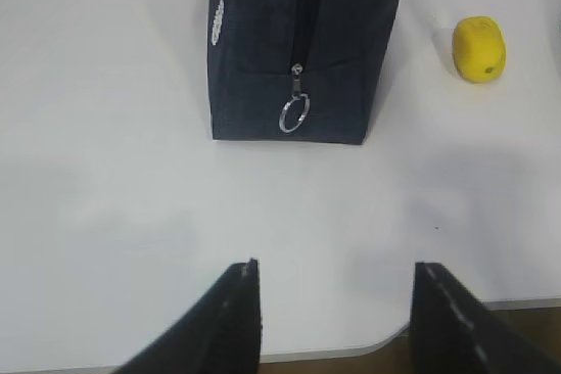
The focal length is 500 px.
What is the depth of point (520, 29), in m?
0.539
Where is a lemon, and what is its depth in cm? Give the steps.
Pixel: (479, 47)
Edges: (479, 16), (479, 83)
Size in pixels = 83 - 16 = 67 px
Physical size ≈ 6.7 cm
Depth = focal length · physical size / size in pixels = 500 · 6.7 / 67 = 50.0 cm
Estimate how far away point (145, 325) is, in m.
0.335
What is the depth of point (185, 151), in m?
0.414
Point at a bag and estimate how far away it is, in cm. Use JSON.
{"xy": [301, 31], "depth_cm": 32.0}
